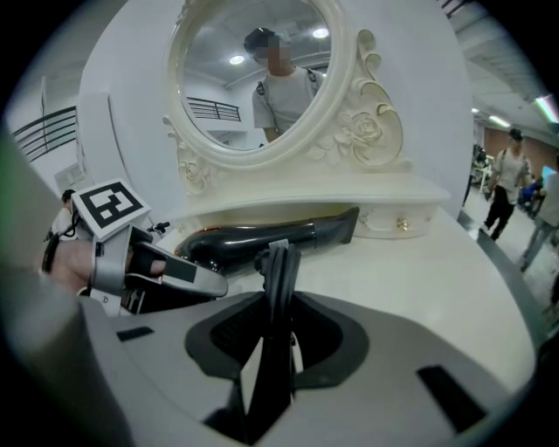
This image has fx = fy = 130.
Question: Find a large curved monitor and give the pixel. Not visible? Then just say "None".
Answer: None

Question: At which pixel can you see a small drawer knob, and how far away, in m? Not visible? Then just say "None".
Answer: (401,224), 0.169m

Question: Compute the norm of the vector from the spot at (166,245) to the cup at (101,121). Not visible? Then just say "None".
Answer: None

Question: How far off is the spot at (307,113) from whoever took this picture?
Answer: ~0.216m

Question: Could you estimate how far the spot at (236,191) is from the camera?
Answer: ~0.376m

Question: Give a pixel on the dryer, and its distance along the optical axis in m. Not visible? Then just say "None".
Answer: (263,238), 0.167m

